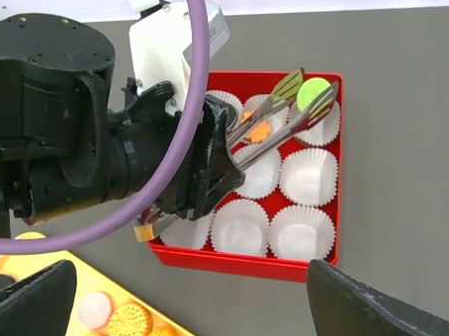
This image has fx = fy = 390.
Suppose a toy car drives from the round orange cookie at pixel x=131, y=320 straight to the photo's right side. Does it have to cross the middle of the photo?
yes
Suppose someone pokes the round orange cookie so it slides right in the picture; does it go toward the centre or away from the centre of the frame?
toward the centre
